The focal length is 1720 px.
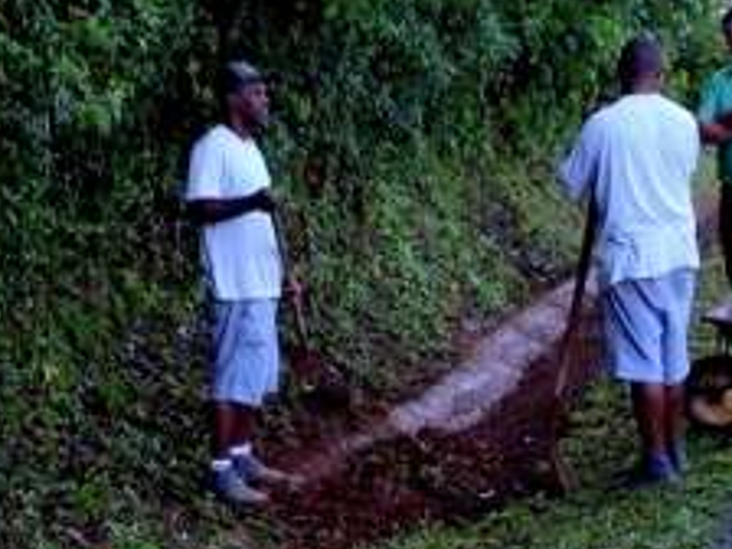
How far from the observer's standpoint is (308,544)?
7723 mm

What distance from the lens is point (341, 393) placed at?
9631 mm

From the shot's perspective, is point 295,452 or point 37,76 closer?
point 37,76

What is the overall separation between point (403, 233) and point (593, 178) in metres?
5.11

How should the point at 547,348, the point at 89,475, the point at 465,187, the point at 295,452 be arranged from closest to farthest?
the point at 89,475 → the point at 295,452 → the point at 547,348 → the point at 465,187

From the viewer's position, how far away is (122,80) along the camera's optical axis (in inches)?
298

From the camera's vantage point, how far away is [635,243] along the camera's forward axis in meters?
7.77

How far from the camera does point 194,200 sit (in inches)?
306

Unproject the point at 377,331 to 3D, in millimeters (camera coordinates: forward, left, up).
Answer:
(11332, -74, -378)

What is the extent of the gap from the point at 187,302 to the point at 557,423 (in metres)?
2.37

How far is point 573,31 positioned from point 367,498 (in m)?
8.44

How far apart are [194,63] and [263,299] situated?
1.90 meters

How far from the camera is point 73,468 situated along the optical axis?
7497mm

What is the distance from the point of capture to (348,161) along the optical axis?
484 inches

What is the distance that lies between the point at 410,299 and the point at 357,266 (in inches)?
20.7

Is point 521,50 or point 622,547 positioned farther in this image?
point 521,50

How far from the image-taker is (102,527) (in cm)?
708

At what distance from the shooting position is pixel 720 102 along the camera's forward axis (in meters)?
9.08

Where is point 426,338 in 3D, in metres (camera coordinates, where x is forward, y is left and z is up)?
(11.84, -0.41, -0.44)

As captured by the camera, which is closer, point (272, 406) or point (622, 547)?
point (622, 547)

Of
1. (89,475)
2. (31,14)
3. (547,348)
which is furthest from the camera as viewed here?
(547,348)

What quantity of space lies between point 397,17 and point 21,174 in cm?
499

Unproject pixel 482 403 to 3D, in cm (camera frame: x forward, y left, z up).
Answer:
(1104, -74, -83)
